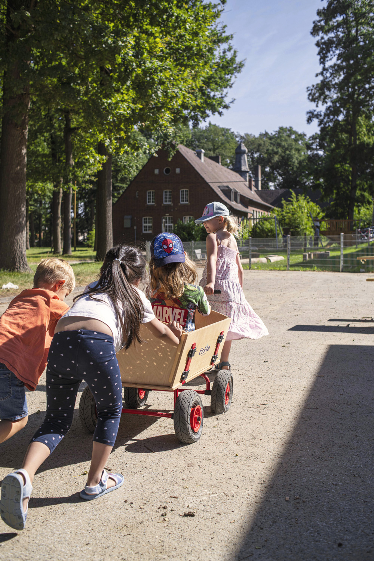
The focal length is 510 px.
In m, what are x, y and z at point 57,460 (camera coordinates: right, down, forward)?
(-0.87, 1.20, 3.38)

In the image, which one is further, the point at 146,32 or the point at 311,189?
the point at 311,189

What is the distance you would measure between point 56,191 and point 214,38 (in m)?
14.9

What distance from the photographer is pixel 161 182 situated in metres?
53.2

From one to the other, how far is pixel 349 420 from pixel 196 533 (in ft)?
6.62

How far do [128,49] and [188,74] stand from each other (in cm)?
557

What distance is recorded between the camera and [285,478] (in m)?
3.07

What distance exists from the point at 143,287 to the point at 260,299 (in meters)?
9.08

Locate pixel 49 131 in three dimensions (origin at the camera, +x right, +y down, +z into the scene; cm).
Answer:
(-832, -897, 3053)

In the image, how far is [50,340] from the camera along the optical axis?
3.23 m

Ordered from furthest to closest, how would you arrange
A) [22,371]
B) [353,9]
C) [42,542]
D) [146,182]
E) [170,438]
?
[146,182]
[353,9]
[170,438]
[22,371]
[42,542]

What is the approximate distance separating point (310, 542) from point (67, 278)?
2051mm

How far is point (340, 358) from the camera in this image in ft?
20.5

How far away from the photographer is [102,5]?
54.2 feet

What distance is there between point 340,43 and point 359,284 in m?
31.7

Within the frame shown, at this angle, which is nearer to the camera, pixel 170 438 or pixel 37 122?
pixel 170 438

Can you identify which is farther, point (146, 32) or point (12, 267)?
point (146, 32)

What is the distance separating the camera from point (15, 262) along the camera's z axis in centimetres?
1489

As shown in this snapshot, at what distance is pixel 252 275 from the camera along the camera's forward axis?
20266 mm

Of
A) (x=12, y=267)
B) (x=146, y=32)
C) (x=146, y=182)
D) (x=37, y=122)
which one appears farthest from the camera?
(x=146, y=182)

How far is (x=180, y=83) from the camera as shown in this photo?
19203mm

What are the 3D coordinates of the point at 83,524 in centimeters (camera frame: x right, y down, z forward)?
(-52, 123, 255)

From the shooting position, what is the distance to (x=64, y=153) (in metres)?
30.6
